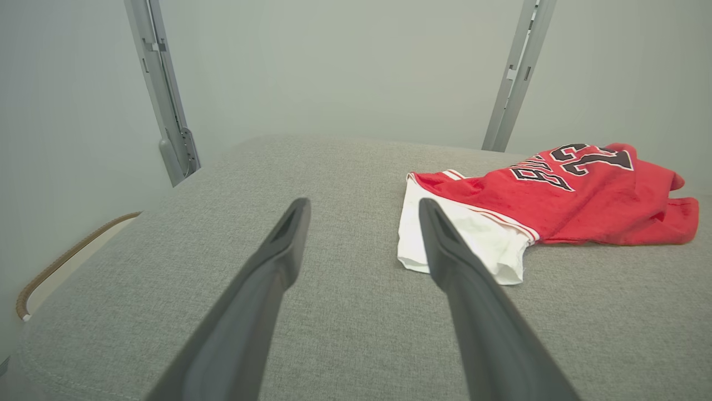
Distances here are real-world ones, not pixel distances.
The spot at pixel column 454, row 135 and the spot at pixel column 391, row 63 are 28 cm apart.
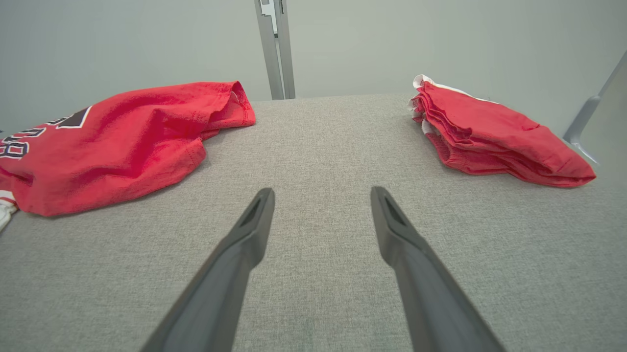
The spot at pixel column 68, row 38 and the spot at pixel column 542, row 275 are 106 cm apart.
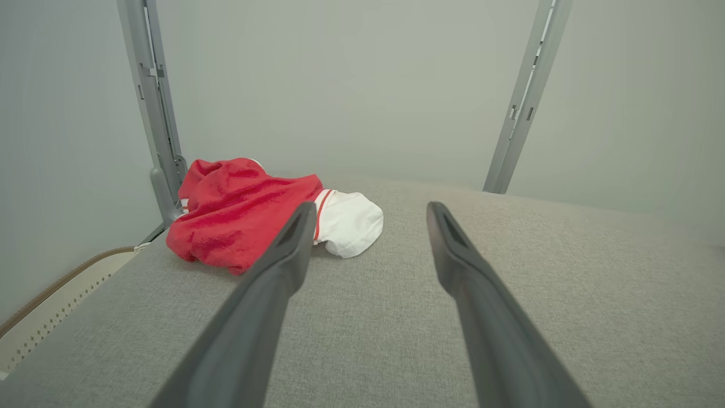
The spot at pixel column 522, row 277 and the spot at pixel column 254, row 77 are 78 cm apart.
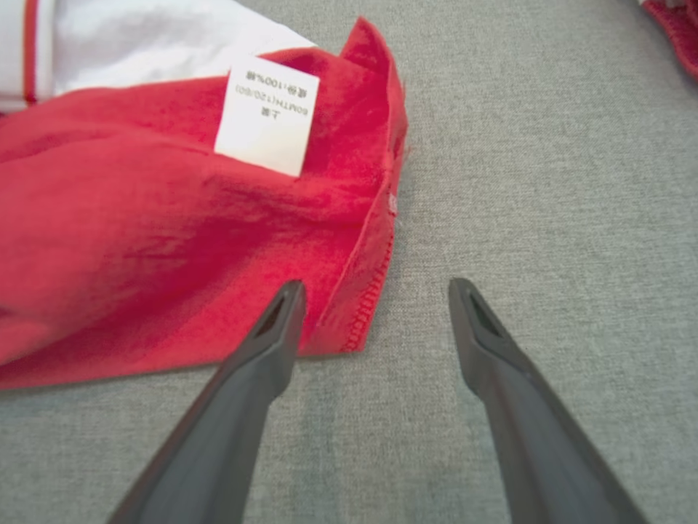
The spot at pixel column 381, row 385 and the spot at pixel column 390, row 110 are 9 cm apart.
